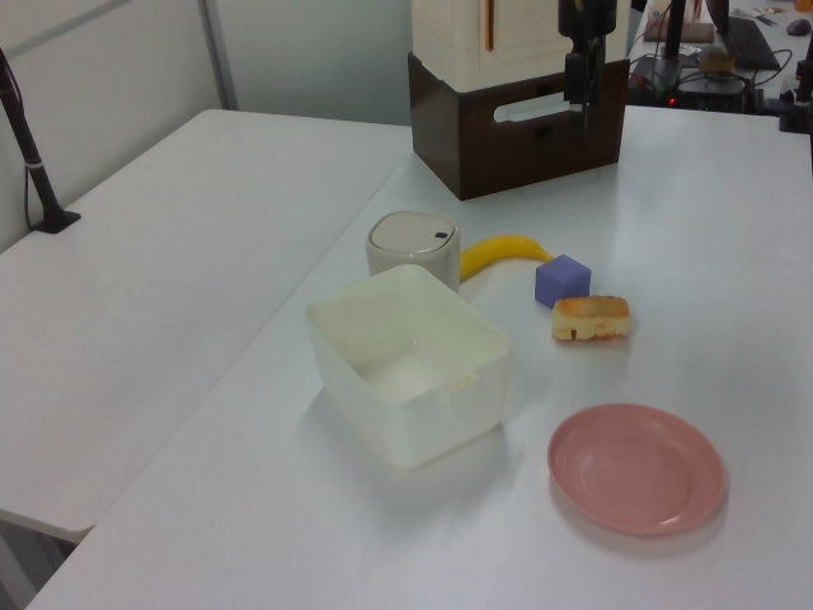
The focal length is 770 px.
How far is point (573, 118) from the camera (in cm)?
104.9
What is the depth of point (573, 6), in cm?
98.6
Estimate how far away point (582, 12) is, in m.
0.98
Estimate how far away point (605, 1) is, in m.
0.98
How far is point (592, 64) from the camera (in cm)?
102.6
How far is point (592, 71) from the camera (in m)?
1.02
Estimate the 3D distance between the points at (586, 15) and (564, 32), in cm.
3.7
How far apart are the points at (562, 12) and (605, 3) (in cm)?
5.5
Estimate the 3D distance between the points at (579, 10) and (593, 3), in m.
0.02
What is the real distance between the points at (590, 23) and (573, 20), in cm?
2.1
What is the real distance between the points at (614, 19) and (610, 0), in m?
0.03
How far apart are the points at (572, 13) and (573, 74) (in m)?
0.08
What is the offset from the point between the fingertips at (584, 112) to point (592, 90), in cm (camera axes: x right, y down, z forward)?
1.6, -3.7, 2.2
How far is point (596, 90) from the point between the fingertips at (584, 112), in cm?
4.6
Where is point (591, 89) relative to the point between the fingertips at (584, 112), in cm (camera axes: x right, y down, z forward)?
1.4, -3.8, 2.2
